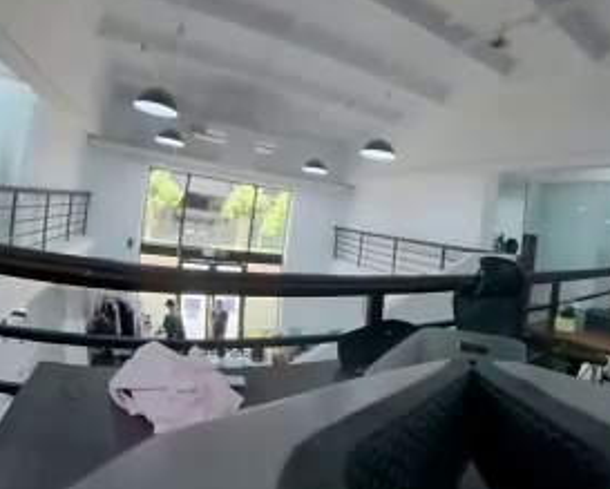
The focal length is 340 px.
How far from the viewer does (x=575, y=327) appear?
136.3cm

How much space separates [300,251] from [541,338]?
610.6 cm

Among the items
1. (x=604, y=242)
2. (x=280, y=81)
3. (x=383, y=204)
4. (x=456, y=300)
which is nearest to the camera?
(x=456, y=300)

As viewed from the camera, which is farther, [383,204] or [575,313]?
[383,204]

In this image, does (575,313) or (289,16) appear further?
(289,16)

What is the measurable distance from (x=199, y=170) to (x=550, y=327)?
688.0 cm

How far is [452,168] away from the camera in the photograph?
4902 mm

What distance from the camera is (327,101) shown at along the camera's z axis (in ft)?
18.57

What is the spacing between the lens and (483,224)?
14.688 ft

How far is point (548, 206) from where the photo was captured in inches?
186.85

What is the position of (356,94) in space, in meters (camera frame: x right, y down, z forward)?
(0.758, -2.620, 5.661)

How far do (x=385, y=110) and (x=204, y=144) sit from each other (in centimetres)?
350.6

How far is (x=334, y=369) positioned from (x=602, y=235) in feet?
17.02

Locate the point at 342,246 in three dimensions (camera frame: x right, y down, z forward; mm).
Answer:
(787, 53, 7418)

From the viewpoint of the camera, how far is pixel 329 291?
4.094 ft

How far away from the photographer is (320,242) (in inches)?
291.31

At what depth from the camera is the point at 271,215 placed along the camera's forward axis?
7.52 meters

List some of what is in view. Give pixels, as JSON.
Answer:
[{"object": "pink garment", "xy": [170, 387]}]
